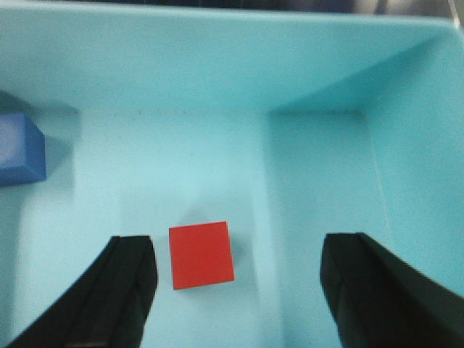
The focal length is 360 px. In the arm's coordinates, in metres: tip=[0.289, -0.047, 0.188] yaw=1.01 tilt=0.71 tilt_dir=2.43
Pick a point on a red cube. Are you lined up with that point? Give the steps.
Red cube: pixel (201, 254)
Spot straight below the gripper: (208, 265)
Error right in the image ~ -0.004 m
Error up in the image ~ 0.007 m
Image right, in the arm's axes = (cos(yaw), sin(yaw)) = (cos(1.01), sin(1.01)) = (0.532, 0.847)
Image up, in the arm's axes = (-sin(yaw), cos(yaw)) = (-0.847, 0.532)
Move = error right * image right + error up * image up = -0.004 * (0.532, 0.847) + 0.007 * (-0.847, 0.532) = (-0.008, 0.000) m
New position = tip + move = (0.289, -0.047) + (-0.008, 0.000) = (0.281, -0.047) m
Length of the move = sqrt((-0.008)**2 + 0.000**2) = 0.008 m
Lined up (within 0.02 m)? 0.008 < 0.02, so yes
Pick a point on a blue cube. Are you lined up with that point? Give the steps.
Blue cube: pixel (18, 148)
Spot straight below the gripper: (208, 265)
Error right in the image ~ -0.116 m
Error up in the image ~ 0.066 m
Image right, in the arm's axes = (cos(yaw), sin(yaw)) = (cos(1.01), sin(1.01)) = (0.532, 0.847)
Image up, in the arm's axes = (-sin(yaw), cos(yaw)) = (-0.847, 0.532)
Move = error right * image right + error up * image up = -0.116 * (0.532, 0.847) + 0.066 * (-0.847, 0.532) = (-0.118, -0.063) m
New position = tip + move = (0.289, -0.047) + (-0.118, -0.063) = (0.171, -0.110) m
Length of the move = sqrt((-0.118)**2 + (-0.063)**2) = 0.134 m
Lined up (within 0.02 m)? 0.134 >= 0.02, so no
